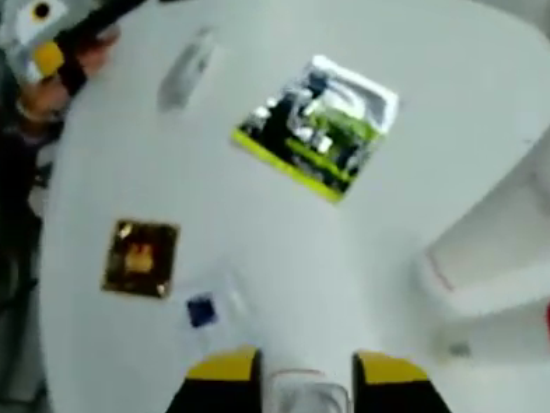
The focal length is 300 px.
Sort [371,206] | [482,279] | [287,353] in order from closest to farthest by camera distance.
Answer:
1. [482,279]
2. [287,353]
3. [371,206]

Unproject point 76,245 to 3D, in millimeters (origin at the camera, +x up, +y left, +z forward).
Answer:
(-34, 191, 236)

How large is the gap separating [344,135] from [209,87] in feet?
0.531

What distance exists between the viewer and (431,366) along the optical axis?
0.193 m

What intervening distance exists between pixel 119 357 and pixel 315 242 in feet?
0.631

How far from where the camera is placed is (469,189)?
264mm

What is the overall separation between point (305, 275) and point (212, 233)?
0.084 metres

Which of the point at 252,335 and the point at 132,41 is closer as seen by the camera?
the point at 252,335

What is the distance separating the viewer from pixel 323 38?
0.362m

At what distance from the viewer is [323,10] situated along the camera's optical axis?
1.320ft

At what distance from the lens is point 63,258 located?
0.231 metres

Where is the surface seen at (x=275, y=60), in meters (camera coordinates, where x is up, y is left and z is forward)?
(0.179, 0.004, 0.336)

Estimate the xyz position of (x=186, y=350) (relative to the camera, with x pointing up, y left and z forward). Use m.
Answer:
(-0.108, 0.070, 0.202)

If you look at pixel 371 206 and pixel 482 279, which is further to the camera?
pixel 371 206

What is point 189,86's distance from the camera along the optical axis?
1.036ft

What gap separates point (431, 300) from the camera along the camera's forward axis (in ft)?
0.713

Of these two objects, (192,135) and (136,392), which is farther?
(192,135)

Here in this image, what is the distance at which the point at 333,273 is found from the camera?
0.750ft

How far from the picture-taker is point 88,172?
0.884 ft

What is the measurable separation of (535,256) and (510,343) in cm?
5.5

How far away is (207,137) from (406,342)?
10.17 inches

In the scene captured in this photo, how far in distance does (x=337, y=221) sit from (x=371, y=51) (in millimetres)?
263

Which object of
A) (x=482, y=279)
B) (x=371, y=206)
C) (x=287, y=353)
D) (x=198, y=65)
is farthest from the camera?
(x=198, y=65)
